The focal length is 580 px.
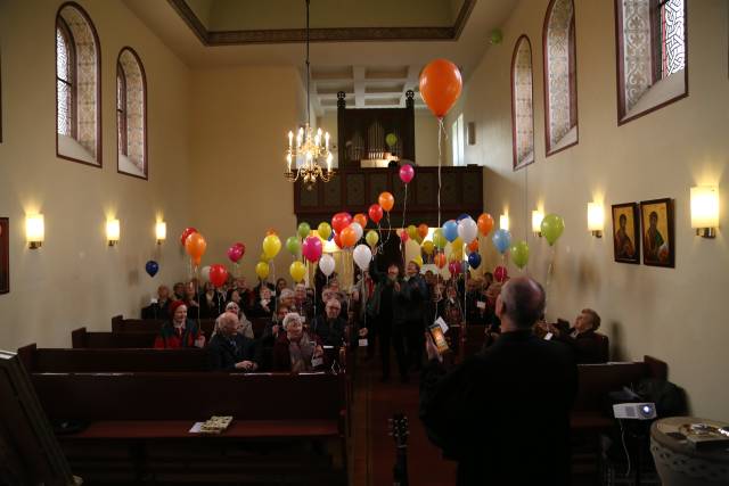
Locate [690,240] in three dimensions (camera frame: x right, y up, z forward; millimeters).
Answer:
(3157, 22, 5645)

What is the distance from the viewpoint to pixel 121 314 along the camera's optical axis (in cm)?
1038

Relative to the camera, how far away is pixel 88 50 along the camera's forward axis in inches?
382

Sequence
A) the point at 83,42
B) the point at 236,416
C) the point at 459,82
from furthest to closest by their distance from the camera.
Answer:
the point at 83,42 > the point at 459,82 > the point at 236,416

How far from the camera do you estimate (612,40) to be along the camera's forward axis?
730 cm

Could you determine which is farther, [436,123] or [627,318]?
[436,123]

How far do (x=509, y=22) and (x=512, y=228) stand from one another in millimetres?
4192

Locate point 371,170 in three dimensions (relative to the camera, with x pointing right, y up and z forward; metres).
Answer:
(0.18, 1.81, 14.46)

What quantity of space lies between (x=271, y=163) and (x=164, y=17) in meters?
4.35

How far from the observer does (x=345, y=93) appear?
19.3m

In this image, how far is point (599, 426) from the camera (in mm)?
5172

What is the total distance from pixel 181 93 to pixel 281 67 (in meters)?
2.59

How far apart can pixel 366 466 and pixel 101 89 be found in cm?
771

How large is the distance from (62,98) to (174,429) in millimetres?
6704

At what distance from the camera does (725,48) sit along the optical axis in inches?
197

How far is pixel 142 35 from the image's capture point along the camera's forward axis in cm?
1176

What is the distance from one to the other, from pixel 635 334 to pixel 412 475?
3.17 meters

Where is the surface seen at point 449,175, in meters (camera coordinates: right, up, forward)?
(2.15, 1.70, 14.75)

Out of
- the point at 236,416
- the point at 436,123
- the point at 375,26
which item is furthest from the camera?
the point at 436,123

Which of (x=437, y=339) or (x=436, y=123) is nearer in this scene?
(x=437, y=339)

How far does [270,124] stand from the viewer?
48.8 ft

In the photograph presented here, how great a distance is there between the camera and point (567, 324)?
28.7 ft

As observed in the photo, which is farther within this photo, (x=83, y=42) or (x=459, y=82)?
(x=83, y=42)
